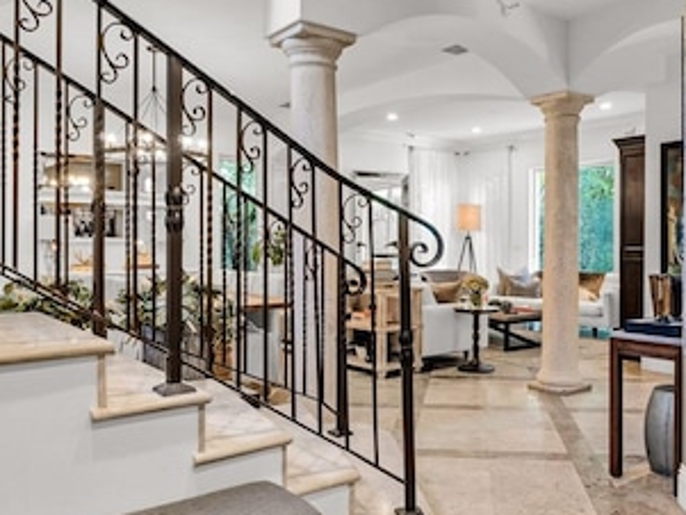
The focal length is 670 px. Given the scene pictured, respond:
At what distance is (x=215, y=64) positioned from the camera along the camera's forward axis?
617 centimetres

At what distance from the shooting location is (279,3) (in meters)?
3.63

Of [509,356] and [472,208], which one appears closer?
[509,356]

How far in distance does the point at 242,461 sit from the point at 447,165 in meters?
9.65

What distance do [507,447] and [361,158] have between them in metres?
7.14

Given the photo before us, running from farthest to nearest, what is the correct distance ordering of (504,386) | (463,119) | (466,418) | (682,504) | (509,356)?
1. (463,119)
2. (509,356)
3. (504,386)
4. (466,418)
5. (682,504)

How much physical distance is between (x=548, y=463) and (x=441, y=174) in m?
8.20

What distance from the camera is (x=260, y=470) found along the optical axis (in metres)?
2.24

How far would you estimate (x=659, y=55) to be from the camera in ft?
16.5

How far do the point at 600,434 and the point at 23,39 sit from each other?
17.8 feet

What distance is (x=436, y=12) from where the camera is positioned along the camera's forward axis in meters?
3.91

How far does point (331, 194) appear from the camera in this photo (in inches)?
141

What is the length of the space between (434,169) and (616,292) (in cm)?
400

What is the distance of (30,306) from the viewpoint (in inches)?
130

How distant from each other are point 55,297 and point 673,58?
17.0ft

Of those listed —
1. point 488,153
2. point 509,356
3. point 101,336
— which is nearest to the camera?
point 101,336

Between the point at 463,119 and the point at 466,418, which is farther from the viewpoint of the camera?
the point at 463,119

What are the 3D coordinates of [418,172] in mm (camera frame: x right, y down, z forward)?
(1303, -1452, 11039)

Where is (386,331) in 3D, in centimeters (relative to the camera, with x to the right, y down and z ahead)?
(42, 65, 600)

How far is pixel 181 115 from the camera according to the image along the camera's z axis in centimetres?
228

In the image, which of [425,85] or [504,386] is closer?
[504,386]

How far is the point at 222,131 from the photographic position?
855 centimetres

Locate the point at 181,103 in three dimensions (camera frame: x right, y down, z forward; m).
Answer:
(-0.53, -0.52, 2.28)
